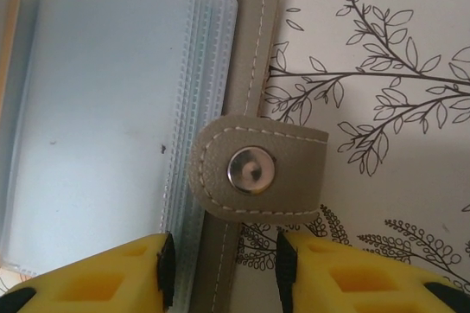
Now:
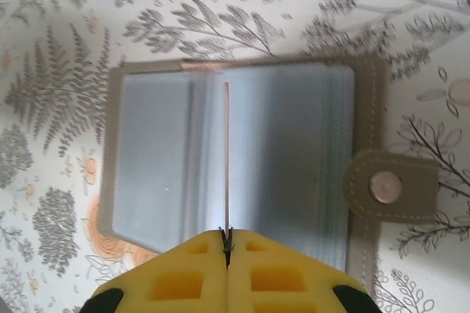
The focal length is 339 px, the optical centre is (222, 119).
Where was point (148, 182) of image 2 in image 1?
[45, 138]
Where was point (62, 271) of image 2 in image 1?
out of view
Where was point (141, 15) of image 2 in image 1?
out of view
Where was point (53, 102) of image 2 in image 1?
out of view
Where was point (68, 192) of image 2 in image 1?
out of view
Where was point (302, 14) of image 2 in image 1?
out of view
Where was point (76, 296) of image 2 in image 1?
out of view
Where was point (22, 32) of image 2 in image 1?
out of view
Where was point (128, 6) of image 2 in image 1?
out of view
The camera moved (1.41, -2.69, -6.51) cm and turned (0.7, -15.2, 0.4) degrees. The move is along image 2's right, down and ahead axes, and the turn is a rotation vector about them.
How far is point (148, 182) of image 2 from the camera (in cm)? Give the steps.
Match in image 1: (45, 138)
Lens distortion: small
Corrected for the turn = (45, 138) rotated by (-0.7, 15.2, -0.4) degrees = (148, 141)
Disparity in y = 141 - 182 = -41 px
Pixels from centre = 141 - 119 = 22 px
Depth = (focal length × move down - pixels from centre × move ahead) / disparity = (339 × (-2.69) - 22 × (-6.51)) / (-41) = (-911.91 - (-143.22)) / (-41) = -768.69 / (-41) = 18.7 cm
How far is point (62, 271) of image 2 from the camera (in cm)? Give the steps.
Match in image 1: out of view, so can't triangulate
Depth ≈ 23.9 cm
